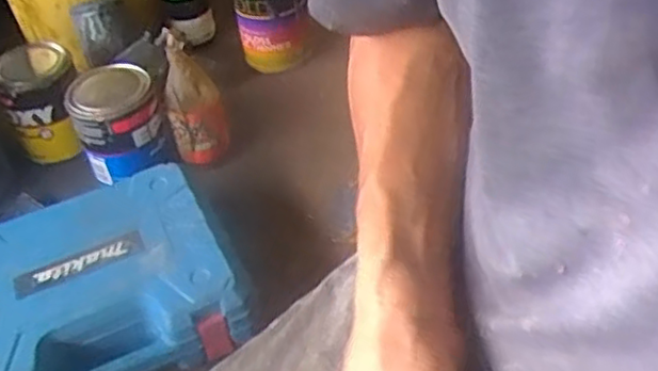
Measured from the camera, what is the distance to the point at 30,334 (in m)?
0.66

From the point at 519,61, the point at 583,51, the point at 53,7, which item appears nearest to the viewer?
the point at 583,51

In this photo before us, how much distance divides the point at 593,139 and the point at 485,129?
4.0 cm

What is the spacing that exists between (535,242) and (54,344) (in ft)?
1.63

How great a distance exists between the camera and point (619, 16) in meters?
0.21

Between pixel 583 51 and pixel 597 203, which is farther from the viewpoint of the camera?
pixel 597 203

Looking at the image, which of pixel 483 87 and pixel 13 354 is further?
pixel 13 354

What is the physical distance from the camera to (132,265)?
2.321 ft

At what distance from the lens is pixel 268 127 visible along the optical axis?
958mm

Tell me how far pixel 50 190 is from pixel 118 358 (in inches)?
12.37

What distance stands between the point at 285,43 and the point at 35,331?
534 mm

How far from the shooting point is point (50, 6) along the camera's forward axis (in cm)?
102.9

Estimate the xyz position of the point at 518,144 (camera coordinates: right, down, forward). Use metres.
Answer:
(0.074, -0.016, 0.283)

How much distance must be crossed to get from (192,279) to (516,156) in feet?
1.51

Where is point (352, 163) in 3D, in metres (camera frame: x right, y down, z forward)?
(0.029, -0.028, 0.913)

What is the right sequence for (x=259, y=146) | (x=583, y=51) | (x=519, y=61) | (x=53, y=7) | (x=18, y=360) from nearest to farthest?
(x=583, y=51), (x=519, y=61), (x=18, y=360), (x=259, y=146), (x=53, y=7)

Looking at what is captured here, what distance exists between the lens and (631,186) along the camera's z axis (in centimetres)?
26.1

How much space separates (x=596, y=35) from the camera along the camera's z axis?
0.23 m

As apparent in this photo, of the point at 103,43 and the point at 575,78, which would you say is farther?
the point at 103,43

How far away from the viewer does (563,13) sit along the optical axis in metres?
0.24

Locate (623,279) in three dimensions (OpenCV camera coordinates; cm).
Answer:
(10.8, 3.4, 26.7)

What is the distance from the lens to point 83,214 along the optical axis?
0.77 meters

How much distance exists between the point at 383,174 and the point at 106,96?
553mm
